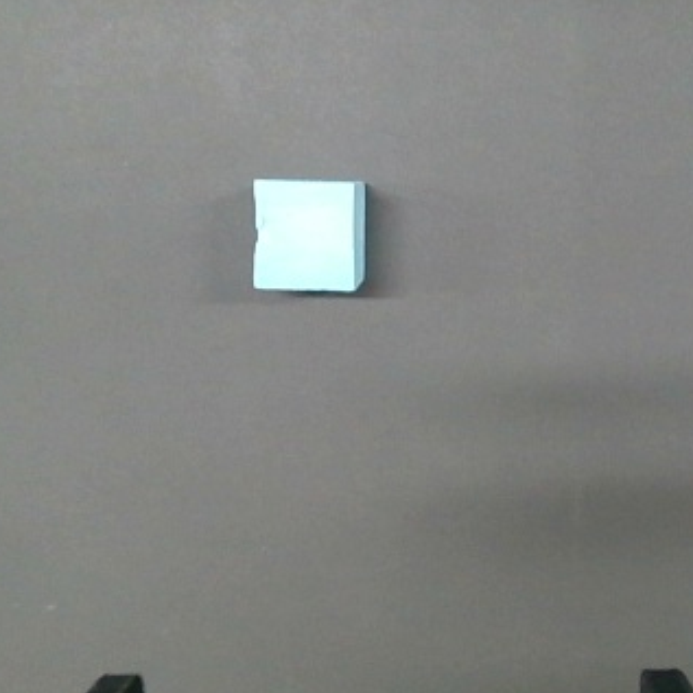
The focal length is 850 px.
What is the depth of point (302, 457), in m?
0.578
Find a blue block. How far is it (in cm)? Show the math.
Position in the image: (309, 250)
Opposite edges: (309, 182), (309, 289)
Size in pixels = 289 − 182 = 107 px
Actual size ≈ 6.0 cm
Depth = focal length × actual size / size in pixels = 850 × 6.0 / 107 = 47.7 cm
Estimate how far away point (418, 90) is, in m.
0.519
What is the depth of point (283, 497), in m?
0.586
